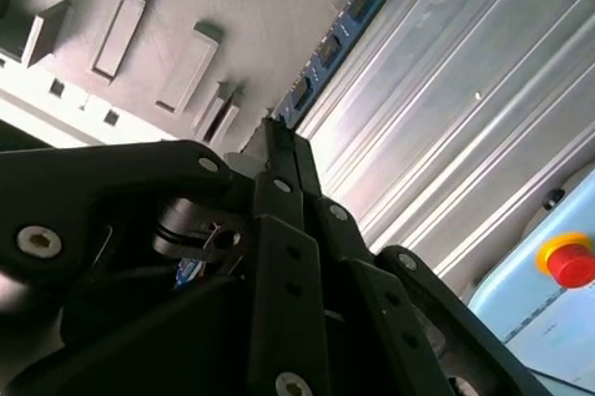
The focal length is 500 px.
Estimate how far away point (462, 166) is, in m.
0.348
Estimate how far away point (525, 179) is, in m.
0.351
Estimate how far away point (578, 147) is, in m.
0.338
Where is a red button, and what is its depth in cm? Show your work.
Position in the image: (574, 267)
Edge pixels: (561, 248), (587, 284)
Size in pixels = sqrt((587 - 561)^2 + (284 - 248)^2) = 44 px
Real size ≈ 2.8 cm
Depth = focal length * real size / size in pixels = 500 * 2.8 / 44 = 31.8 cm
